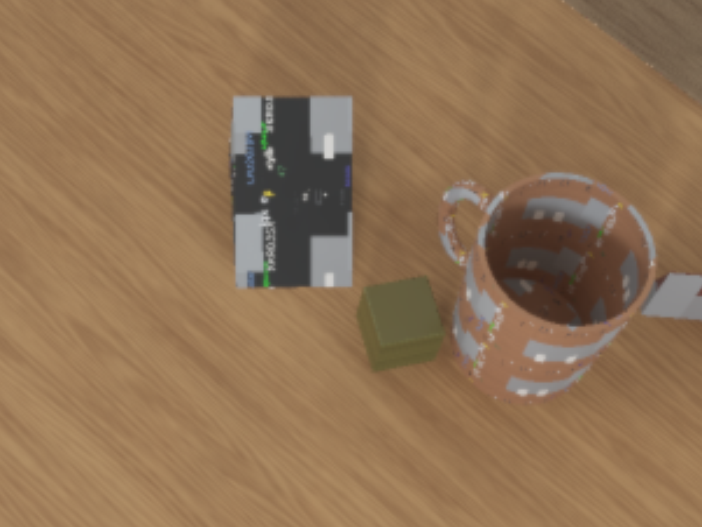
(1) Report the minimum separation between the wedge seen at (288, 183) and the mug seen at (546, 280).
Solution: 5.2 cm
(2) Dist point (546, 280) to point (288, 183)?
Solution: 16.4 cm
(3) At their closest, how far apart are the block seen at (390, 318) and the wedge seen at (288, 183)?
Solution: 1.9 cm
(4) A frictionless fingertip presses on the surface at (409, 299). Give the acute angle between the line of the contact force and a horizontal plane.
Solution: 90 deg
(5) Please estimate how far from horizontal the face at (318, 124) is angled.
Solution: 34 deg
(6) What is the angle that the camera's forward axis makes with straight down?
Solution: 29 deg
